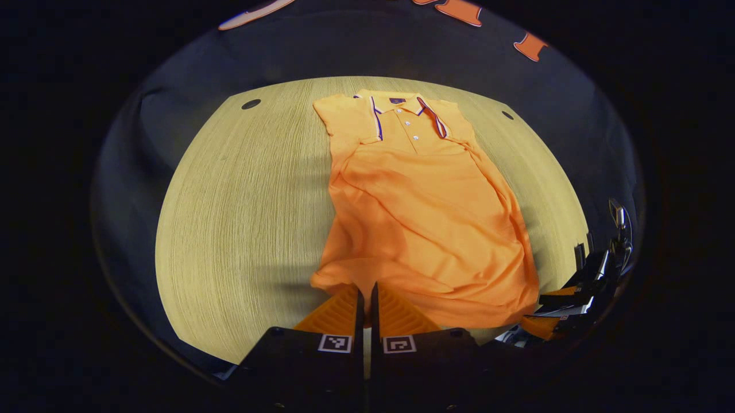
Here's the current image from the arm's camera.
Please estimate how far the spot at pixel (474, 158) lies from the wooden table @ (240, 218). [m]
about 0.397 m
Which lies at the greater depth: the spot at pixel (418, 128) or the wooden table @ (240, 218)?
the spot at pixel (418, 128)
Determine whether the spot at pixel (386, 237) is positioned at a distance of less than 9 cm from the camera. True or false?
false
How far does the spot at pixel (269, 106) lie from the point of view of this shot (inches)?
about 13.2 in
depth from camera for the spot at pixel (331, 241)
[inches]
about 8.1 in
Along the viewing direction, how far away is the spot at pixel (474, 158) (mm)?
about 285 mm
